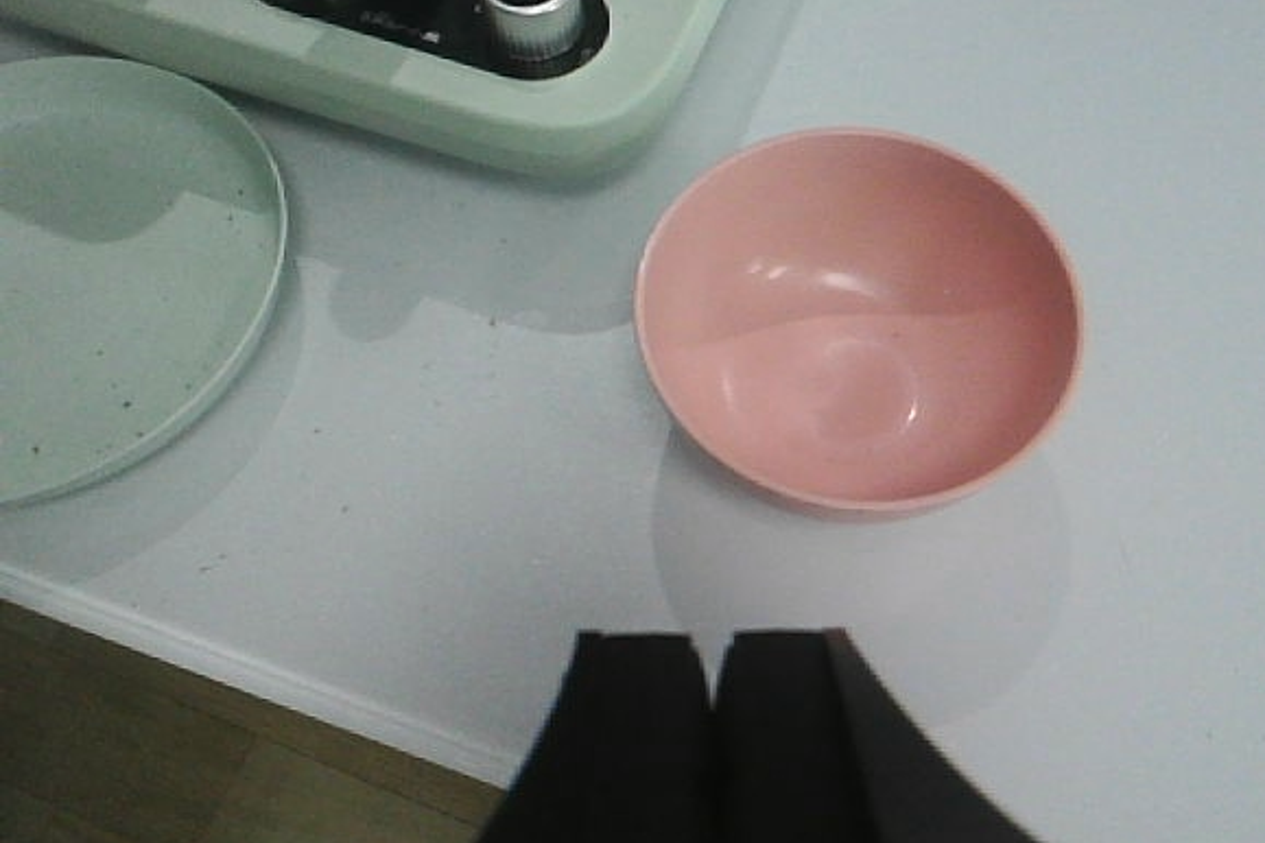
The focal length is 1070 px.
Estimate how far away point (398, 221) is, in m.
0.41
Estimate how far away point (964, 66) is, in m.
0.44
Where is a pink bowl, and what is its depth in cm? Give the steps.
Position in the image: (861, 315)
Edges: (720, 458), (996, 181)
Size in pixels = sqrt((996 - 720)^2 + (458 - 181)^2) = 391 px
Real size ≈ 12.2 cm
Distance from the camera = focal length * real size / size in pixels = 1070 * 12.2 / 391 = 33.4 cm
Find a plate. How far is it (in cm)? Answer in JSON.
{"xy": [143, 202], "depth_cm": 40.2}
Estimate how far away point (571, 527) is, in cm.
35.4
